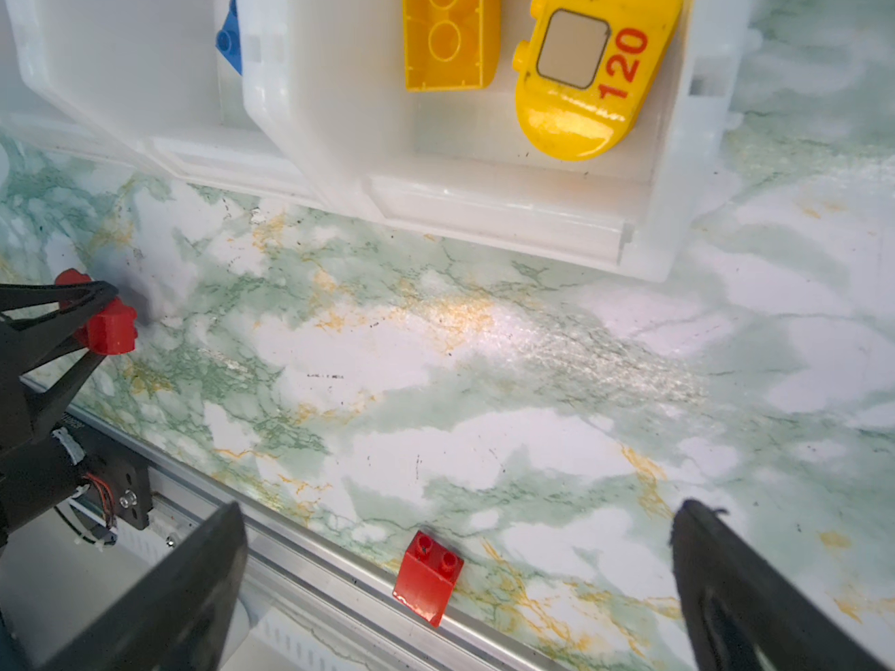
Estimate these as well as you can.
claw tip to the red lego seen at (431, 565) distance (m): 0.192
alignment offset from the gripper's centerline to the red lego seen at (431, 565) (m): left by 0.012 / down by 0.166
